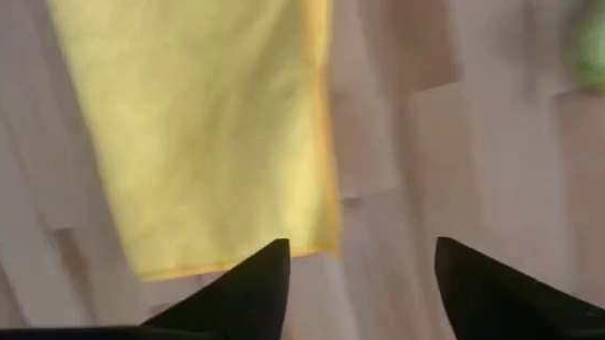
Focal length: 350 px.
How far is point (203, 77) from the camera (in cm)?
19.5
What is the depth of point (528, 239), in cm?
20.4
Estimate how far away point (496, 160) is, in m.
0.195
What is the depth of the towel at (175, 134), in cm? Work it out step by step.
Physical span ≈ 14.2 cm
Opposite edges: (91, 138), (330, 129)
Span in pixels = √((330 - 91)² + (138 - 129)²) = 239 px
Depth = focal length · physical span / span in pixels = 350 · 14.2 / 239 = 20.8 cm
